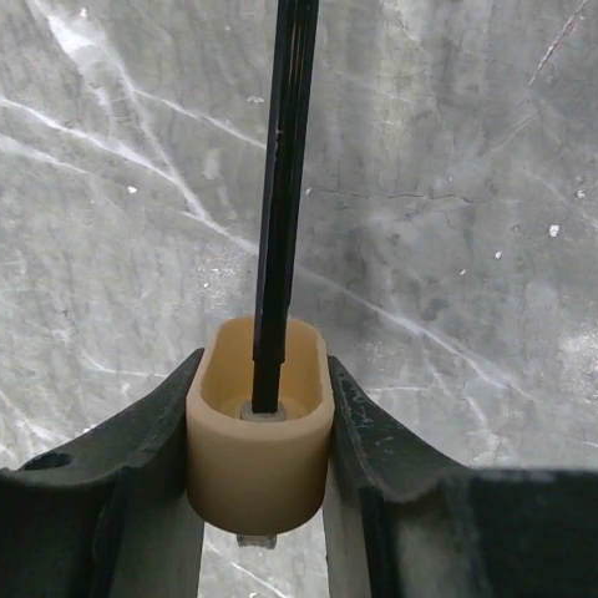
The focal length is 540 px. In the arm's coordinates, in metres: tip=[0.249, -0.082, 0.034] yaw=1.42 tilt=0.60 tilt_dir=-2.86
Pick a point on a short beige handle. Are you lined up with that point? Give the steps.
Short beige handle: at (256, 460)
Spot straight below the gripper: (298, 328)
Error right in the image ≈ 0.014 m (as if seen from straight overhead; perspective puts the point's pixel left of the landing spot)
Error up in the image ≈ 0.007 m (as if seen from straight overhead; perspective puts the point's pixel below the landing spot)
Image right, in the arm's axes = (cos(yaw), sin(yaw)) = (cos(1.42), sin(1.42)) = (0.150, 0.989)
Image up, in the arm's axes = (-sin(yaw), cos(yaw)) = (-0.989, 0.150)
Move = error right × image right + error up × image up = 0.014 × (0.150, 0.989) + 0.007 × (-0.989, 0.150) = (-0.005, 0.015) m
Goal = tip + move = (0.249, -0.082) + (-0.005, 0.015) = (0.244, -0.067) m
Length of the move = √((-0.005)² + 0.015²) = 0.016 m
Lined up (within 0.02 m)? 0.016 < 0.02, so yes
